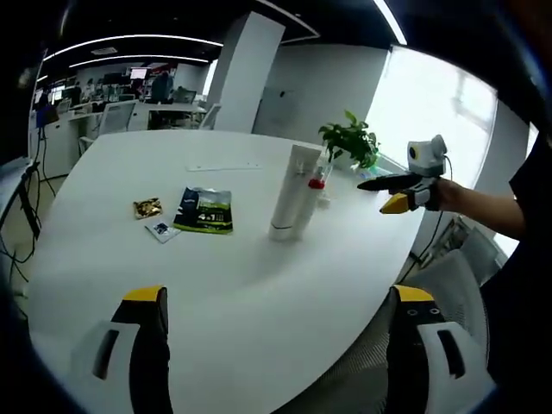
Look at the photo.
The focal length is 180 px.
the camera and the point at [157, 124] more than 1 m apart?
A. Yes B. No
A

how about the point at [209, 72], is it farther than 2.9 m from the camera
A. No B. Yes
B

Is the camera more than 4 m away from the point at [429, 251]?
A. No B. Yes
A

